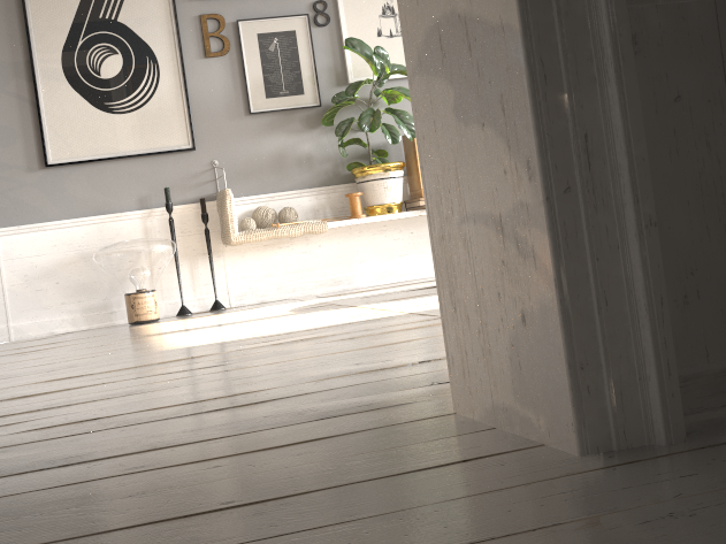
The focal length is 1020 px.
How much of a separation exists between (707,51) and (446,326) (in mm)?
569

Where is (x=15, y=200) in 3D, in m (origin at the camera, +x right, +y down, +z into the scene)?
(-1.84, -0.38, 5.28)

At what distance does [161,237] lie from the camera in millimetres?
5497

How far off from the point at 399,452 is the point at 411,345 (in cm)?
126

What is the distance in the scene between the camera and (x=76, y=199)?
17.6 feet

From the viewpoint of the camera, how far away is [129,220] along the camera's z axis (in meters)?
5.45

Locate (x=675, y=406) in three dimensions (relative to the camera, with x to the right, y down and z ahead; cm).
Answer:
(38, 17, 128)

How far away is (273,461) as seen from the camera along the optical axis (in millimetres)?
1486

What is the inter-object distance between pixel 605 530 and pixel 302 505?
0.38 meters

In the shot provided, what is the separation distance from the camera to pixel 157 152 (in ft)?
17.9

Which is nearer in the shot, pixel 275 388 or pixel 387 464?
pixel 387 464

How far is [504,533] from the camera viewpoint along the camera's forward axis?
102 cm

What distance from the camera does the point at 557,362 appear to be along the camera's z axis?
1.30 m

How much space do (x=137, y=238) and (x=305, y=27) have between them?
1.52 m

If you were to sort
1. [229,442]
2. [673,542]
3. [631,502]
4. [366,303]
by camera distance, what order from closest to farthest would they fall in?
[673,542]
[631,502]
[229,442]
[366,303]

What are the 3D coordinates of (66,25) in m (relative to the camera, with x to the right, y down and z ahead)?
(-1.59, -1.32, 5.33)

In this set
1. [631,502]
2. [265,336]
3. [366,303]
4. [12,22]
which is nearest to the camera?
[631,502]

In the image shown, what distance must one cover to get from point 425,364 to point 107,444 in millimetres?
794

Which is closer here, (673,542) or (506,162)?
(673,542)

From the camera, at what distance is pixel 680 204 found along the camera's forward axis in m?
1.36

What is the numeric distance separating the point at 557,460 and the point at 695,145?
1.50 feet

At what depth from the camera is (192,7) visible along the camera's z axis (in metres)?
5.55

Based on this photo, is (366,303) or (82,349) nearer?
(82,349)
